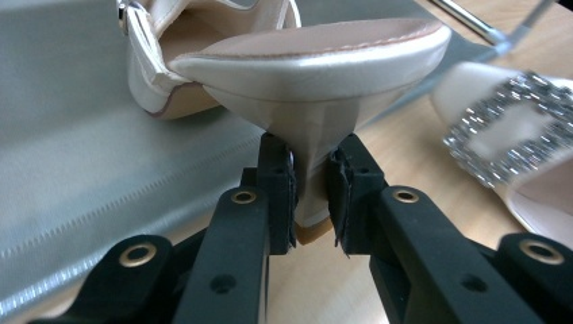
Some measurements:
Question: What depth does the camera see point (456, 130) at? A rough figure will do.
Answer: 17 centimetres.

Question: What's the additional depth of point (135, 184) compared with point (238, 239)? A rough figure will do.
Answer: 9 centimetres.

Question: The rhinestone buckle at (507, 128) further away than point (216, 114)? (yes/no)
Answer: No.

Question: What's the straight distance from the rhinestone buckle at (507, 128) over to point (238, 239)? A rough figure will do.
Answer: 15 centimetres.

